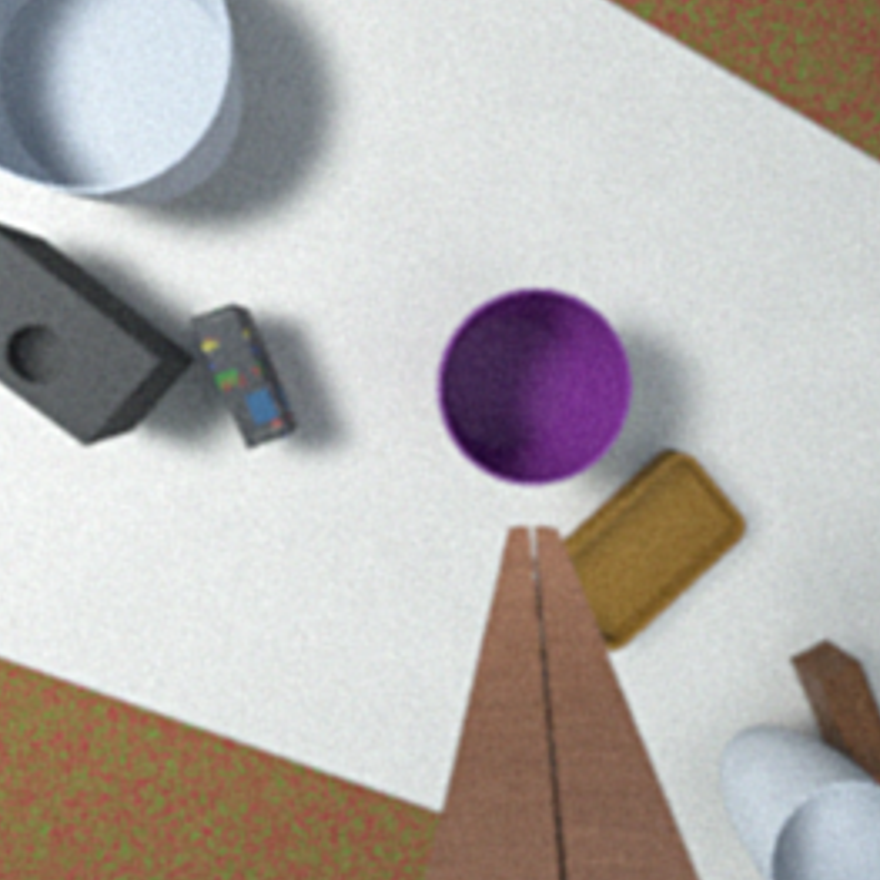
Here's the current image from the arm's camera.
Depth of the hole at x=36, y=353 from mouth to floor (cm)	1.2 cm
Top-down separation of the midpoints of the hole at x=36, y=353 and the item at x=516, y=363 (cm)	24.0 cm
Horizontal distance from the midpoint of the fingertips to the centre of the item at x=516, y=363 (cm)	4.9 cm
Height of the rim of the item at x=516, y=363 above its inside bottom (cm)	7.7 cm
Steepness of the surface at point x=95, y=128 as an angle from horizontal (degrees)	0 degrees
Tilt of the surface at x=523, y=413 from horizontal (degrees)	0 degrees
